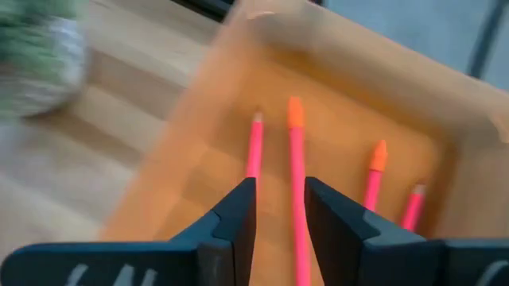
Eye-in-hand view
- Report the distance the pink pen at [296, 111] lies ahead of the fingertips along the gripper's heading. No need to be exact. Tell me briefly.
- Roughly 0.10 m ahead of the tips.
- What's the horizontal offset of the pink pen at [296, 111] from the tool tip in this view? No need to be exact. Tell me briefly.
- From here, 0.02 m to the right.
